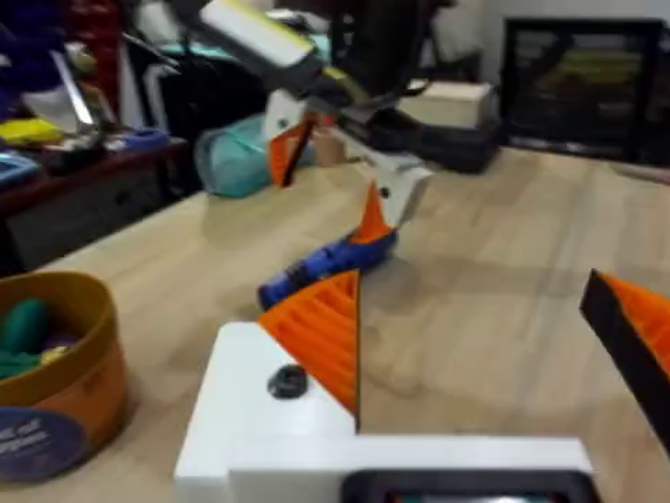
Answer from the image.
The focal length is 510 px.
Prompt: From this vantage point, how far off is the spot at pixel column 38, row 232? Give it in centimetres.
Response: The spot at pixel column 38, row 232 sits 240.2 centimetres from the camera.

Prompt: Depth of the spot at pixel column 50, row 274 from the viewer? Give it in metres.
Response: Relative to the camera, the spot at pixel column 50, row 274 sits at a depth of 0.418 metres.

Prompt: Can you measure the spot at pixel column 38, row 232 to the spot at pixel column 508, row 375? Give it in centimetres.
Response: The real-world distance between the spot at pixel column 38, row 232 and the spot at pixel column 508, row 375 is approximately 249.8 centimetres.

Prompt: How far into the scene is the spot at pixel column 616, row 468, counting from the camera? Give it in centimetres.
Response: Relative to the camera, the spot at pixel column 616, row 468 sits at a depth of 34.7 centimetres.

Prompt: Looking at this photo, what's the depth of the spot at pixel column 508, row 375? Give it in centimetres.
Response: The spot at pixel column 508, row 375 appears at a camera distance of 43.2 centimetres.

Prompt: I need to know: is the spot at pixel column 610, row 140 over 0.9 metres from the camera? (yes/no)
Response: yes

